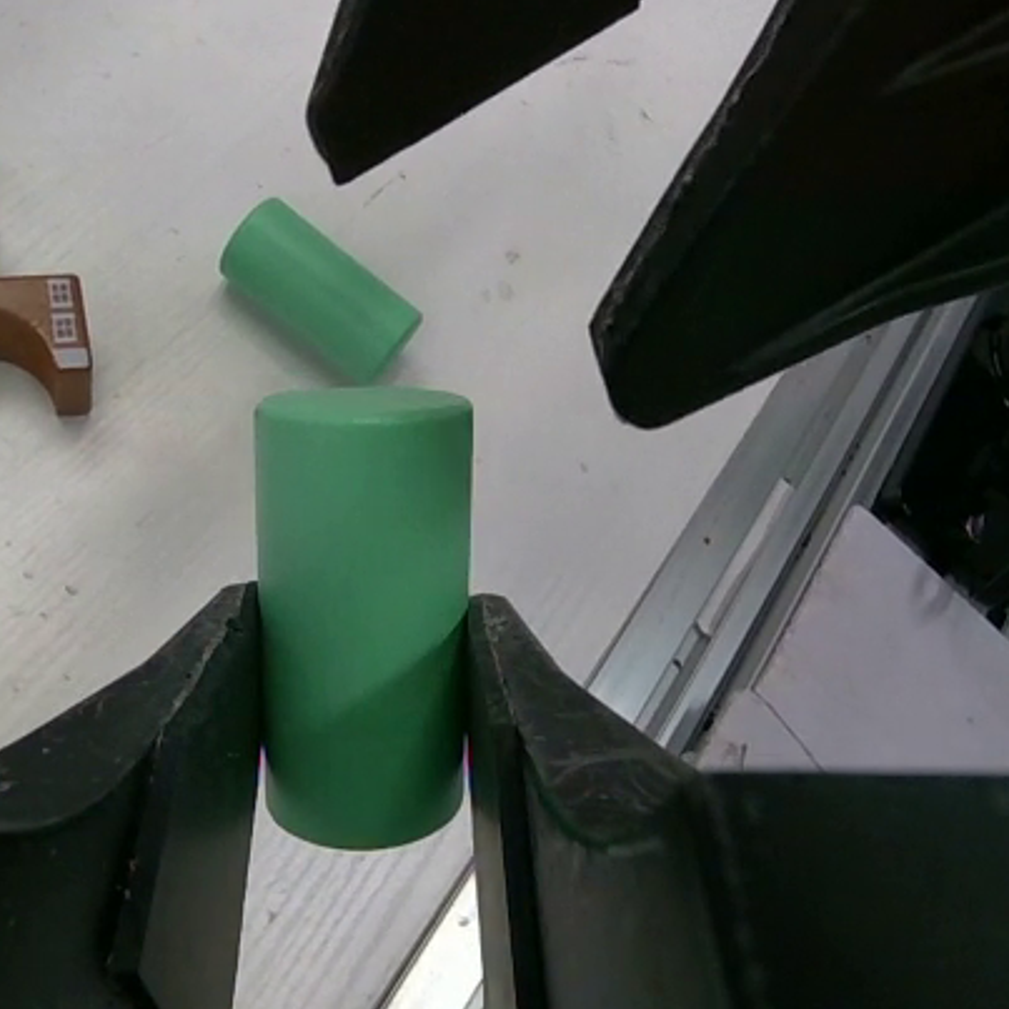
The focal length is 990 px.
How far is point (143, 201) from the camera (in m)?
0.314
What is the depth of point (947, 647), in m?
0.355
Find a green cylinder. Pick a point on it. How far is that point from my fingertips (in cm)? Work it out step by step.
Where the fingertips would meet: pixel (368, 616), depth ≈ 14.9 cm
Green cylinder: pixel (364, 469), depth ≈ 12.1 cm
Ahead = object depth − fingertip depth = 12.1 − 14.9 = -2.8 cm
Right of the fingertips ≈ 0.0 cm
Down from the fingertips ≈ -2.1 cm
Distance = √(ahead² + right² + down²) = √((-2.8)² + 0.0² + (-2.1)²) = 3.5 cm
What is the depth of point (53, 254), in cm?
29.9
